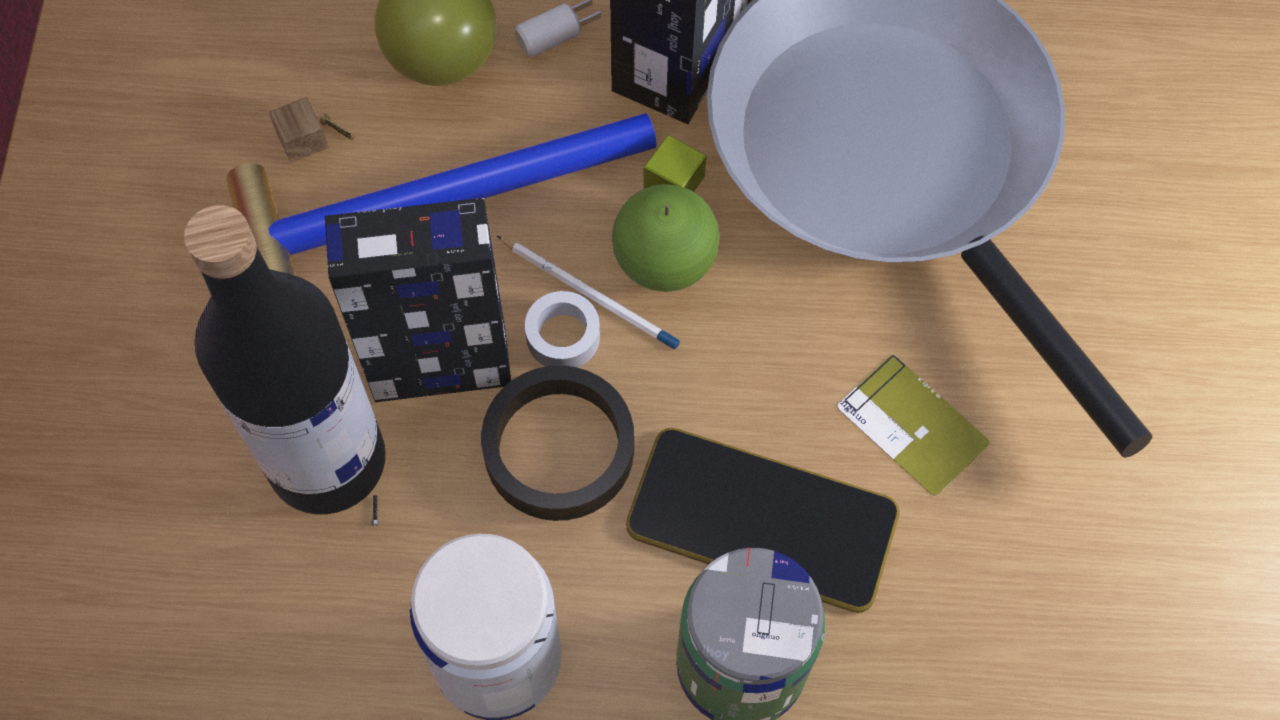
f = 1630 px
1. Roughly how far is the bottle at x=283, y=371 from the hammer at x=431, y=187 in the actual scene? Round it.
0.28 m.
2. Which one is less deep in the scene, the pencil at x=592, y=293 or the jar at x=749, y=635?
The jar.
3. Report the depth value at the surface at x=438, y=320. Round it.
0.95 m.
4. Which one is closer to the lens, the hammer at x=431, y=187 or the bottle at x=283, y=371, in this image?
The bottle.
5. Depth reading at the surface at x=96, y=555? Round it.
1.01 m.
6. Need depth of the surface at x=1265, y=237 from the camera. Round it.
1.10 m.
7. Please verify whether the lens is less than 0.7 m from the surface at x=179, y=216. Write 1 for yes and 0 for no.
0
